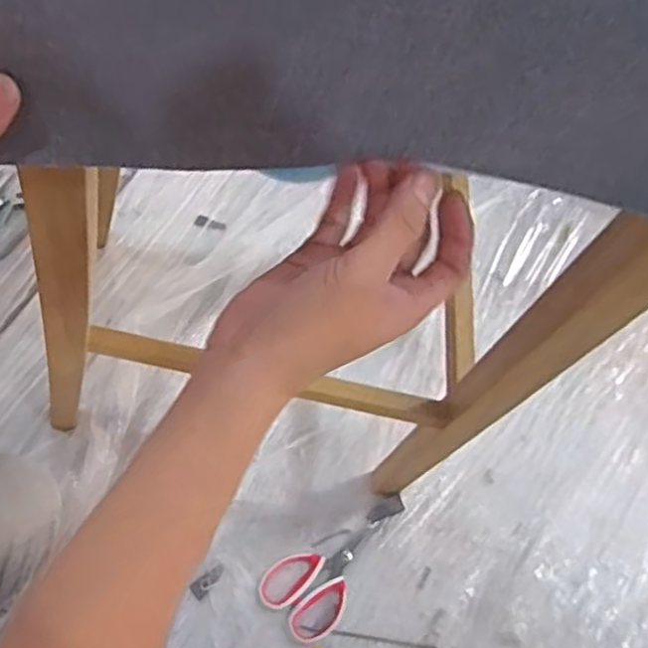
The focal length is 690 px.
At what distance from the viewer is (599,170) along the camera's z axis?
0.372 m

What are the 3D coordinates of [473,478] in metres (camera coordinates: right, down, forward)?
(0.186, 0.211, 0.944)

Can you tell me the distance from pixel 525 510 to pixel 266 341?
0.719m

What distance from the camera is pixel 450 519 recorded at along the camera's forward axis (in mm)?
907

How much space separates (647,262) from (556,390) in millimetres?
605

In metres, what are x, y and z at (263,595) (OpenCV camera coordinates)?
(-0.074, 0.330, 0.796)

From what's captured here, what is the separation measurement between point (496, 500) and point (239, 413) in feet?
2.272

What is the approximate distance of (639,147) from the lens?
36.1cm

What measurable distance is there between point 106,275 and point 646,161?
2.389 feet

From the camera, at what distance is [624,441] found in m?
1.031

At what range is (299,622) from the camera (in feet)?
2.582

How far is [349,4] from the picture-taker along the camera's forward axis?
30.8 centimetres

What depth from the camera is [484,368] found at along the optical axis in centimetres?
62.4

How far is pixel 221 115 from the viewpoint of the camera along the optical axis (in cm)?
34.3

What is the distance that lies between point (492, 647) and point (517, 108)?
70.1cm

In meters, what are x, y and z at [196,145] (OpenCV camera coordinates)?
(-0.066, -0.085, 0.353)

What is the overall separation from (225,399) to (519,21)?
7.57 inches

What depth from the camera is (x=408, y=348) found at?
101.4cm
